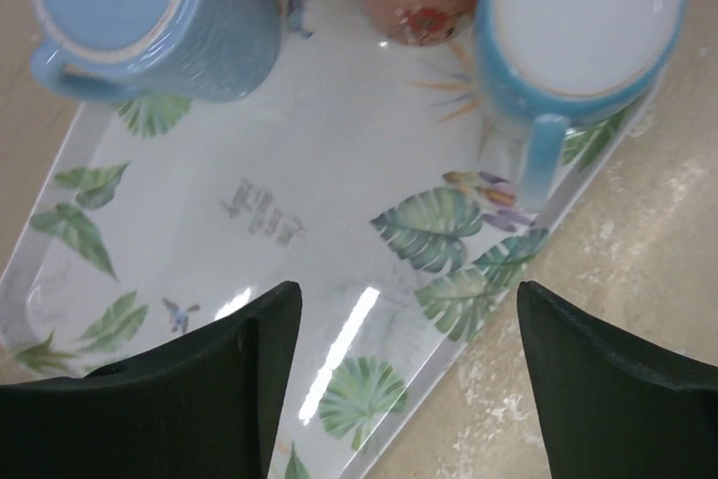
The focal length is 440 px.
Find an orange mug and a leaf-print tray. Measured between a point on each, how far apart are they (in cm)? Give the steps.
Orange mug: at (419, 22), depth ≈ 23.8 cm
Leaf-print tray: at (325, 184), depth ≈ 28.6 cm
Difference in the image plane ≈ 10.3 cm
Depth difference = 28.6 - 23.8 = 4.8 cm
Total distance = sqrt(difference in the image plane^2 + depth difference^2) = sqrt(10.3^2 + 4.8^2) = 11.4 cm
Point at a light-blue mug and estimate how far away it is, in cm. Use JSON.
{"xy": [192, 49], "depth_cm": 21.2}
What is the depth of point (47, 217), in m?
0.320
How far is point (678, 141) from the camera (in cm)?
25.6
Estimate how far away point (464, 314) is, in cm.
28.3
